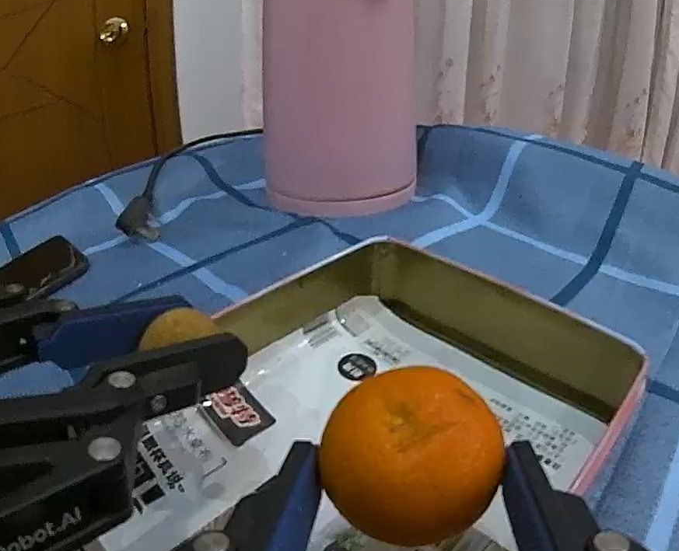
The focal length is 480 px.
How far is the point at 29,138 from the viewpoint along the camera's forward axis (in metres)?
0.864

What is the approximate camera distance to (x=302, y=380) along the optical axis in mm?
217

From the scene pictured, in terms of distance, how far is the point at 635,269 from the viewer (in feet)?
0.971

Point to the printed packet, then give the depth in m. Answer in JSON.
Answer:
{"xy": [299, 362], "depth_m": 0.225}

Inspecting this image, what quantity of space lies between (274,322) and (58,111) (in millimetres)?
972

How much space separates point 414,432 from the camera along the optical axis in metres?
0.098

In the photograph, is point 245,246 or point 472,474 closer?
point 472,474

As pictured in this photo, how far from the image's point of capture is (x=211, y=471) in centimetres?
17.4

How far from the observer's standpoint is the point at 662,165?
1.279 metres

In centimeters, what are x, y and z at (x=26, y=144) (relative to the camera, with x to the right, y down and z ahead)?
(-69.9, -30.7, 86.5)

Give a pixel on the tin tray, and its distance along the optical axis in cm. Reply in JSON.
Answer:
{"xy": [505, 304], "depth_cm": 20.6}

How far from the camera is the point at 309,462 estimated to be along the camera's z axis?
10.6 cm

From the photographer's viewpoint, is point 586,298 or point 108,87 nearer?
point 586,298

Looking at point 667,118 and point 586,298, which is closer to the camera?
point 586,298

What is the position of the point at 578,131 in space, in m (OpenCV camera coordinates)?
(0.655, -0.428, 1.186)

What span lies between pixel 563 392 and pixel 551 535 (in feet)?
0.468

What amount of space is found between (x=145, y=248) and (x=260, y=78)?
0.633m

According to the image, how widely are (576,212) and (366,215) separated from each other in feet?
0.557

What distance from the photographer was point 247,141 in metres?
0.527
